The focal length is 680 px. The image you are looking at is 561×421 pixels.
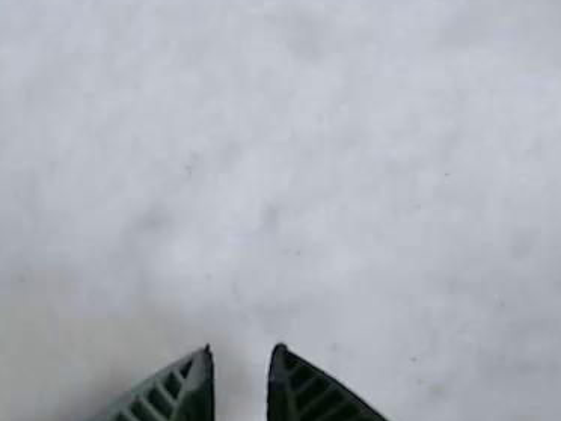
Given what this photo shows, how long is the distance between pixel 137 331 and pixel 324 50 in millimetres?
78

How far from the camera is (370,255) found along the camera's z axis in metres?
0.15

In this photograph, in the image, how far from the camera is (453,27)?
0.561 ft

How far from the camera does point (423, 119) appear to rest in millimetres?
162

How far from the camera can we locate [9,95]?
146mm

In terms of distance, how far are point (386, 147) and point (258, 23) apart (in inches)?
1.64

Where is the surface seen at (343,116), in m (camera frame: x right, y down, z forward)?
(0.014, -0.021, 0.158)

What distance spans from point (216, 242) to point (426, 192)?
49mm

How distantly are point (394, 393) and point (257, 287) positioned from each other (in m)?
0.04

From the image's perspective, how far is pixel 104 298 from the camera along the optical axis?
136 mm

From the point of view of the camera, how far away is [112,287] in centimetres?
13.7

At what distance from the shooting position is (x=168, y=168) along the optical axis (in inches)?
5.80

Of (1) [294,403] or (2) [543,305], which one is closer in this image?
(1) [294,403]

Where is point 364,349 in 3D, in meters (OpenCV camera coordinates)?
(0.018, 0.029, 0.142)

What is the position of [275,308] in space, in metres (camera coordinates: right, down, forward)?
(-0.001, 0.021, 0.142)

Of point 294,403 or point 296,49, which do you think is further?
point 296,49

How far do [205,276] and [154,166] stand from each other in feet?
0.09

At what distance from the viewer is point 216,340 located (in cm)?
13.7

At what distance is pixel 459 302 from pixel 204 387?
0.206ft

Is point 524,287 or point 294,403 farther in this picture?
point 524,287

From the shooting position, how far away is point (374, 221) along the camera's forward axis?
0.15m
